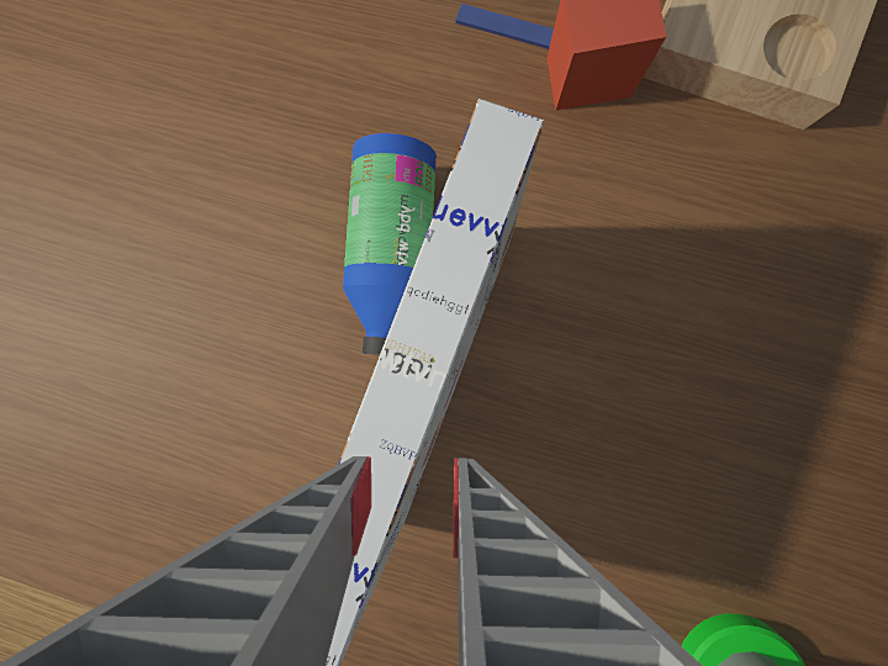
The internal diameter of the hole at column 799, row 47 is 5.3 cm.
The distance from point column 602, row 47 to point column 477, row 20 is 13.7 cm.
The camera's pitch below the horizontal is 85 deg.
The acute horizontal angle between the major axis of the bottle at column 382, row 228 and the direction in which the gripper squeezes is 88 deg.
